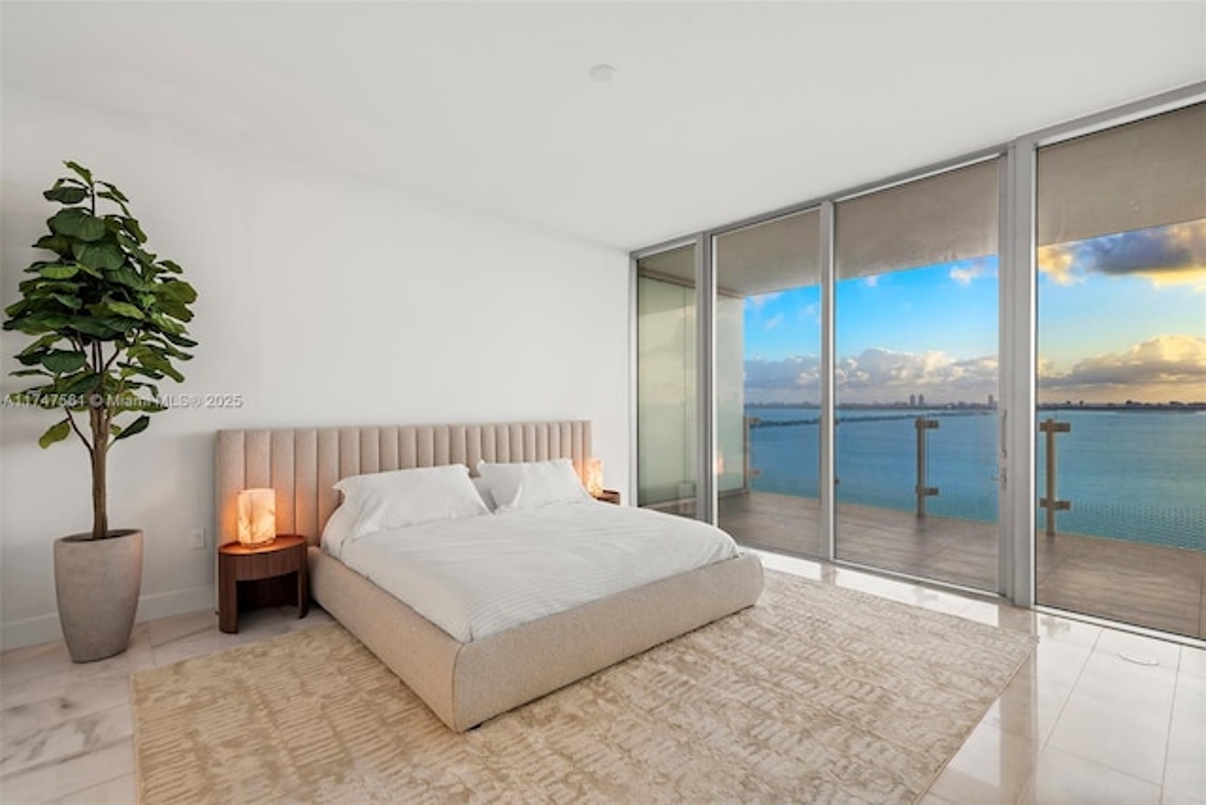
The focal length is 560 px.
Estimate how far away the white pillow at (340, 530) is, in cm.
329.3
